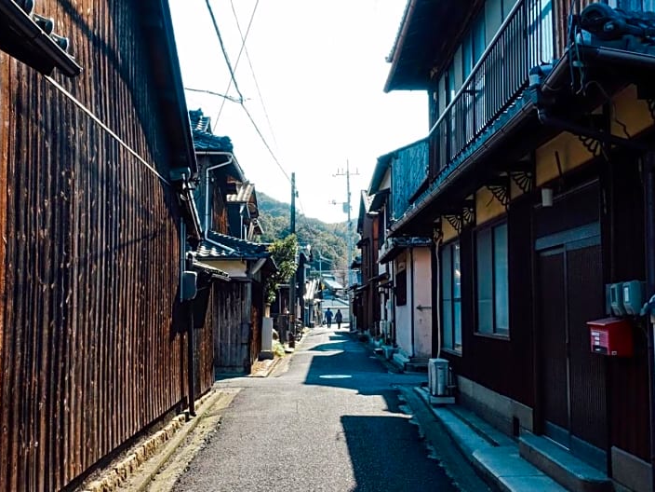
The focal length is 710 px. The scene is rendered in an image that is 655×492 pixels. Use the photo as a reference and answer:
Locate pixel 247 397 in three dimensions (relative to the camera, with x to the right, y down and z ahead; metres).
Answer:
(-1.61, 3.06, 14.40)

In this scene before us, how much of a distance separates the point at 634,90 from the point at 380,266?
29.1 metres

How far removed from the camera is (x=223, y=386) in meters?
16.4

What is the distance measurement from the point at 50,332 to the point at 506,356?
5.96m

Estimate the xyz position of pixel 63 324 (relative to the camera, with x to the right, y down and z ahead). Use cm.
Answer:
(-219, 65, 588)

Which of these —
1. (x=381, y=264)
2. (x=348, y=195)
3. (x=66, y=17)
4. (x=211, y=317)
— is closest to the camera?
(x=66, y=17)

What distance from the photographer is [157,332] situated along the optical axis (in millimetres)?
9373

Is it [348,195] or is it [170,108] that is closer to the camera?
[170,108]

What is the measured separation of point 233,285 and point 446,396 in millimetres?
8208

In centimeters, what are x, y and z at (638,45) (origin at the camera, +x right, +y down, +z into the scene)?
(195, -126, 450)

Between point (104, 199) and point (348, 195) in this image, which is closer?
point (104, 199)

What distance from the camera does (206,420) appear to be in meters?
11.6

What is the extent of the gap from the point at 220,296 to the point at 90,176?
1223cm

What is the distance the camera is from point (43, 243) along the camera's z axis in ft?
17.7

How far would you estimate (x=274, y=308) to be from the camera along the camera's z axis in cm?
3108

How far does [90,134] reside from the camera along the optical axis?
21.6 ft

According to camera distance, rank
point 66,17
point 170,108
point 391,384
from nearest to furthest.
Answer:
point 66,17 → point 170,108 → point 391,384

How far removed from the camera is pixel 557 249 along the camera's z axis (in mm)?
7674

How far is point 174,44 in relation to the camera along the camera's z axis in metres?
9.11

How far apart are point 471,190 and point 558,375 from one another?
297 cm

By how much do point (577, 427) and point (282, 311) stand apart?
26254mm

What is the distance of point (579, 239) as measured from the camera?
7.00 meters

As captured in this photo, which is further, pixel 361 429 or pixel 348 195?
pixel 348 195
